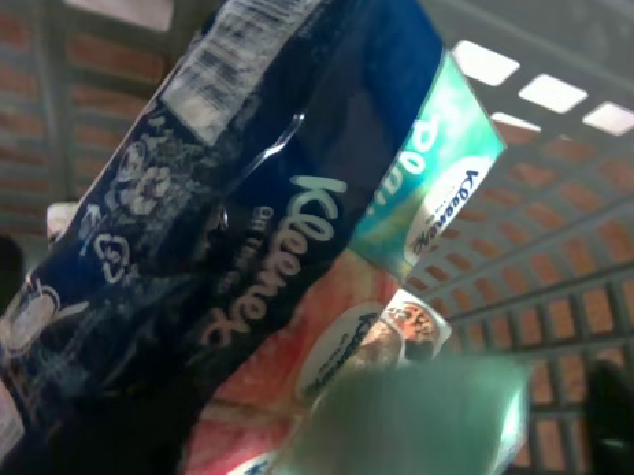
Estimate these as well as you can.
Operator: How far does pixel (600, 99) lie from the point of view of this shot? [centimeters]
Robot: 16.2 cm.
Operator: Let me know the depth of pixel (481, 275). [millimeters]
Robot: 284 mm.
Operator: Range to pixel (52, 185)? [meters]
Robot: 0.202 m.
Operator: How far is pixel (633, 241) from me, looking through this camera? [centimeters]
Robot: 21.5 cm.
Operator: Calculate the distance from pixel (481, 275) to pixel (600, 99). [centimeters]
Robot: 14.5 cm.
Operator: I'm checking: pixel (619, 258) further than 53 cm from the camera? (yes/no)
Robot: No.
